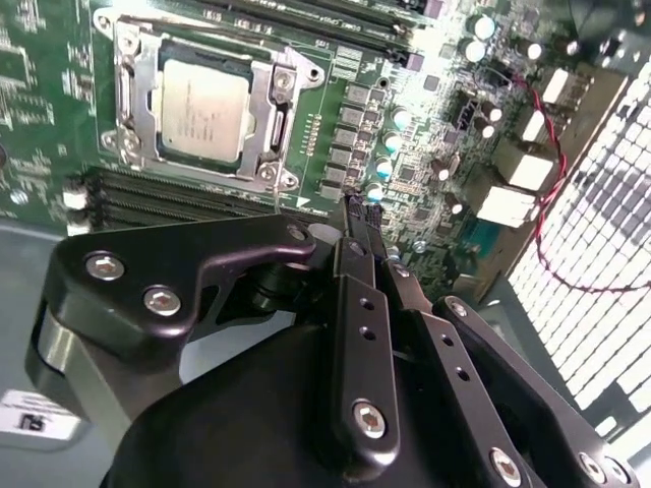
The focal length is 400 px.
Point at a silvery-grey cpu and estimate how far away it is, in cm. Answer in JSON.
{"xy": [204, 107], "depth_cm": 18.7}
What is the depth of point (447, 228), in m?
0.228
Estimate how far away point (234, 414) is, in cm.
6.3
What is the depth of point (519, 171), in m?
0.180
